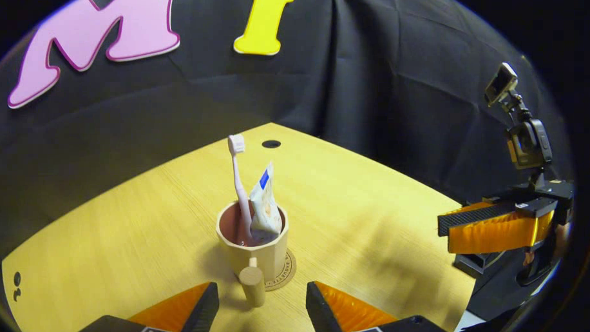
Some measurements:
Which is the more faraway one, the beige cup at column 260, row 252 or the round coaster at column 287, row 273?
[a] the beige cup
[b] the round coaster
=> b
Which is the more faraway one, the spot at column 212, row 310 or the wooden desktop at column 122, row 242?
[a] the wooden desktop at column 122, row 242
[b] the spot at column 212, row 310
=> a
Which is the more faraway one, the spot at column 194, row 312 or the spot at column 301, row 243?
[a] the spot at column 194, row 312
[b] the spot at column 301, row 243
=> b
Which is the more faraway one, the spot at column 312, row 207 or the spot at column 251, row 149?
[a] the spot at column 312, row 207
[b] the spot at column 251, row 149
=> b
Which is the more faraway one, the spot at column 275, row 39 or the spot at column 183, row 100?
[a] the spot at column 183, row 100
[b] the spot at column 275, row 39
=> b
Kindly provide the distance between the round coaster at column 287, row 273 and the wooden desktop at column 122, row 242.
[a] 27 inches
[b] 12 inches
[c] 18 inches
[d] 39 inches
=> b
